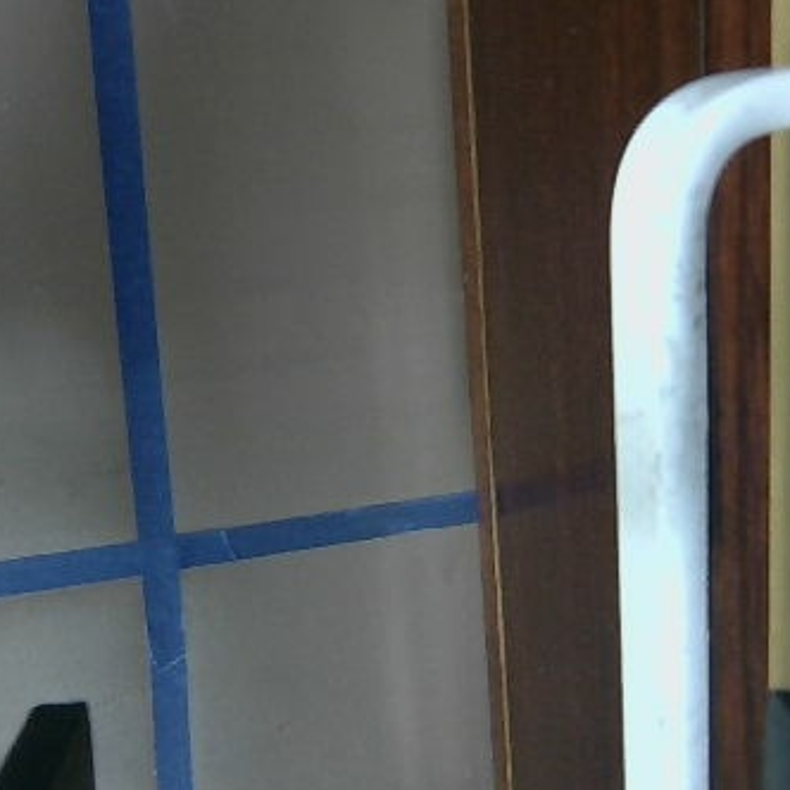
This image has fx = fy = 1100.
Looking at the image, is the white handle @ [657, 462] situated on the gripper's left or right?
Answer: Right.
